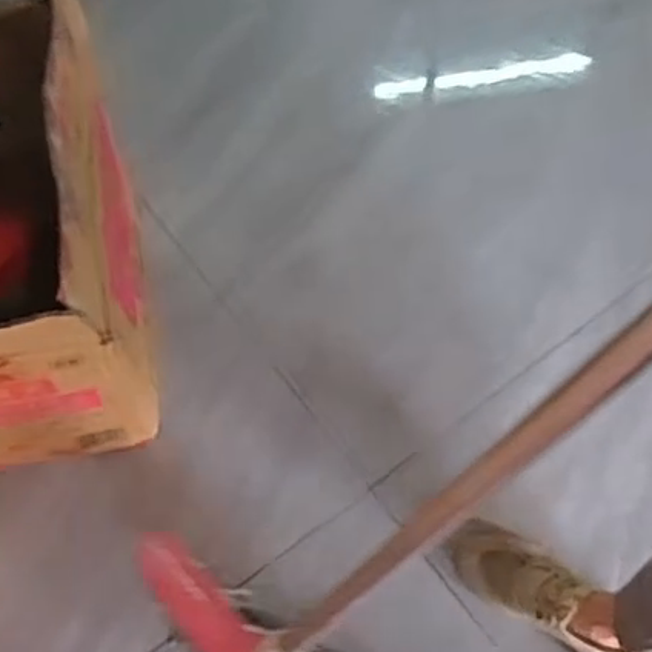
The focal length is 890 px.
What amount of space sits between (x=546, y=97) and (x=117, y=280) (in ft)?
3.31

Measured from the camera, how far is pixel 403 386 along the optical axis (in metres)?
1.27

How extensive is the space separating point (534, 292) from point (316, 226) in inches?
13.05

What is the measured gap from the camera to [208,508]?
1.14 m

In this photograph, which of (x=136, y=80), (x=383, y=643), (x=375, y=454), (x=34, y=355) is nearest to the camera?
(x=34, y=355)

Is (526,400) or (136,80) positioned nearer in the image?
(526,400)

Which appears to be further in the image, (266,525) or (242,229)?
(242,229)

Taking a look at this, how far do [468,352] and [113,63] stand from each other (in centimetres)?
71.6

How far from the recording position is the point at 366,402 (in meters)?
1.25

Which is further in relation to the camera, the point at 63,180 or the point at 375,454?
the point at 375,454

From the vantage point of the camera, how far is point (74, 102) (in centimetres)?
93.3

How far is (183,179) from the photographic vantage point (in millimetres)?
1371

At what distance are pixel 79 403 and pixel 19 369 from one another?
0.13m

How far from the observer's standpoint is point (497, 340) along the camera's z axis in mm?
1286

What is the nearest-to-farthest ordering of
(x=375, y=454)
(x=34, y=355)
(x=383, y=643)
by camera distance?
(x=34, y=355) → (x=383, y=643) → (x=375, y=454)

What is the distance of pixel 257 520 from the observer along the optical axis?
1149 mm

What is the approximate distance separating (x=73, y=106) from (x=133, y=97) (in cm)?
48.2

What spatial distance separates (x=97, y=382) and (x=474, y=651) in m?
0.58

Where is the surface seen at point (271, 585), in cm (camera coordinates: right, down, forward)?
(-6.9, 32.7, 110.9)

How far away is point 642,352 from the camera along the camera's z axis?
1.582 ft

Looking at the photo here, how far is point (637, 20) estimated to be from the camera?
178.2 centimetres

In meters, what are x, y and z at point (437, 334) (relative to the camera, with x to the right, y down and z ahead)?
(0.159, 0.013, 1.296)

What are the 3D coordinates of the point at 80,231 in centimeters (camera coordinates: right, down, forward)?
(-23.1, -8.9, 83.0)
